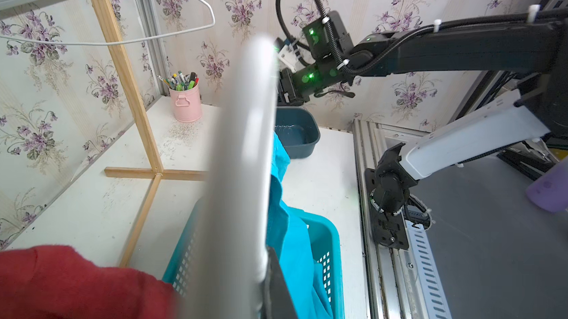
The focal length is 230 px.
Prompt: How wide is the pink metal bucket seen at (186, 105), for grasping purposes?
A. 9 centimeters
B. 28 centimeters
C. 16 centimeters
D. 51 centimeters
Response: A

